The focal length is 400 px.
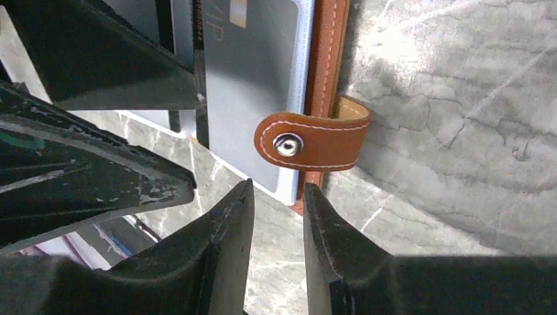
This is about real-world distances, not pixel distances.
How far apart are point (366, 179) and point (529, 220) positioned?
57mm

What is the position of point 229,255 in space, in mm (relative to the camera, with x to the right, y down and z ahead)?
(-12, 24, 98)

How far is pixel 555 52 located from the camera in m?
0.10

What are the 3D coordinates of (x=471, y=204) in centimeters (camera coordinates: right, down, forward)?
(6.4, 1.6, 12.9)

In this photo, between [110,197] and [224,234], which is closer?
[224,234]

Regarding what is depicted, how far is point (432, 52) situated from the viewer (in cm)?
11.6

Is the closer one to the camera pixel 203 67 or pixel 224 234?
pixel 224 234

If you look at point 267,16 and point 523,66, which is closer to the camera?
point 523,66

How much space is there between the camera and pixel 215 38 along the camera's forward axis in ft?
0.52

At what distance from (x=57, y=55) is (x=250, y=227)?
11.4 centimetres

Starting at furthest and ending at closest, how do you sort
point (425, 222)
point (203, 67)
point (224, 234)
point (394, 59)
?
point (203, 67) → point (425, 222) → point (394, 59) → point (224, 234)

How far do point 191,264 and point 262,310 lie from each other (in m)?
0.21

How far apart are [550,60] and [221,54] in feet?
0.37

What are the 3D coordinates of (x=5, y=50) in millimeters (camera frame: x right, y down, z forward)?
(-271, -106, 396)

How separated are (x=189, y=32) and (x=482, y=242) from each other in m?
0.14

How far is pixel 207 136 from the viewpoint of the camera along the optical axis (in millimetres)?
194

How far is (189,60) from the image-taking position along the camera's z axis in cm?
17.8

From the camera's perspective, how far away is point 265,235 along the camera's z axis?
222mm

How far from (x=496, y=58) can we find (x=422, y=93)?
24mm

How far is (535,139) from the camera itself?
10.8 centimetres

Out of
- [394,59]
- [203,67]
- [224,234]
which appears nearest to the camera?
[224,234]

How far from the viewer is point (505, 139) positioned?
113 millimetres

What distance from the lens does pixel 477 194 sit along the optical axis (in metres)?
0.13
